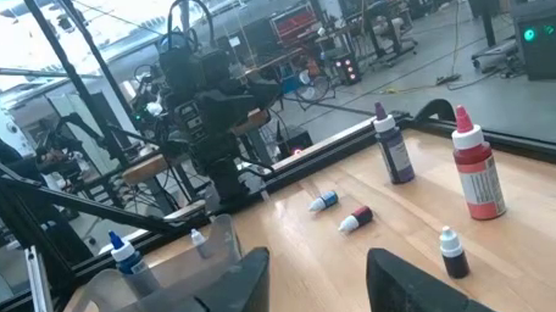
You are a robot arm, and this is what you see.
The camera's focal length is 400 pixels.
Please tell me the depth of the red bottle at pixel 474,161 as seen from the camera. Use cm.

It's 38.1 cm away.

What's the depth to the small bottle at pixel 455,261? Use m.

Roughly 0.342 m from the viewpoint.

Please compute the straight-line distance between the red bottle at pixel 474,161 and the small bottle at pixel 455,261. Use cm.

I get 10.6 cm.

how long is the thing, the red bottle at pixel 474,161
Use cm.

Around 11.8 cm, longest side.

